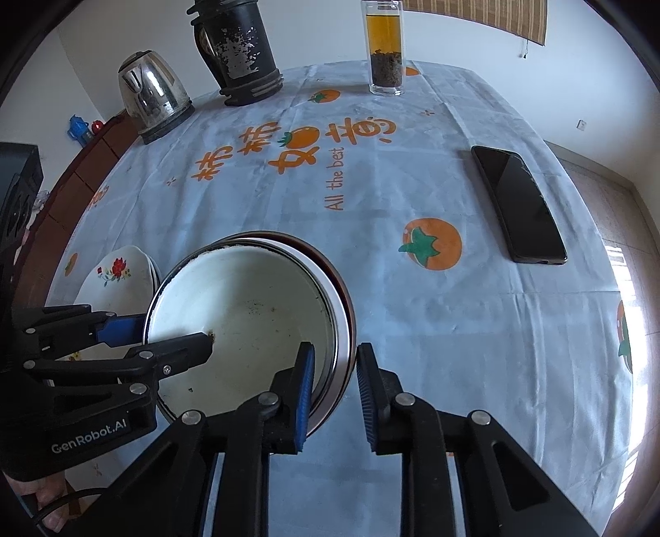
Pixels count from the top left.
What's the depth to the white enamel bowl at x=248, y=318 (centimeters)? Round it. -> Approximately 16 cm.
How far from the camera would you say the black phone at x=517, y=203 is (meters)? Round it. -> 0.20 m or so.
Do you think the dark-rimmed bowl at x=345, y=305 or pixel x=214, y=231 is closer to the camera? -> The dark-rimmed bowl at x=345, y=305, it seems.
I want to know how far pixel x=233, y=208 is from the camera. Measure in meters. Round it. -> Approximately 0.25 m.
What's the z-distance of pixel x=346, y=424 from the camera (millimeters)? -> Approximately 151 mm.
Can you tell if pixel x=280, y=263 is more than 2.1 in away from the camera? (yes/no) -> yes
